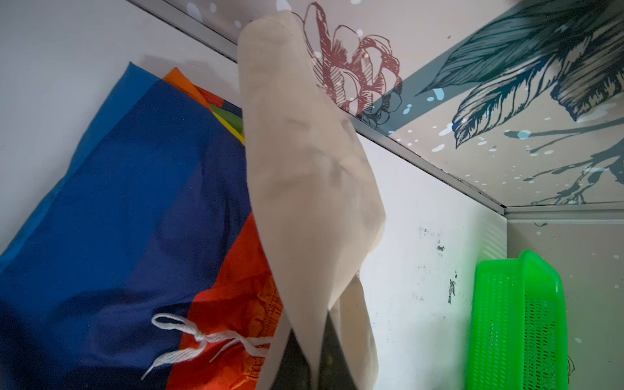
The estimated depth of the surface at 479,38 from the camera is 25.4 centimeters.
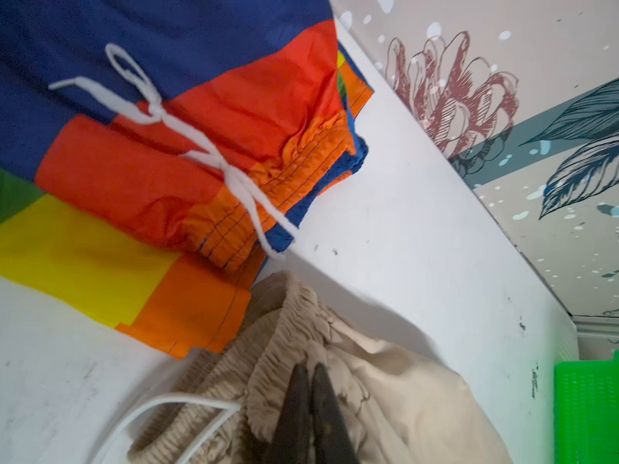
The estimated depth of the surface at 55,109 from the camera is 11.5 centimeters.
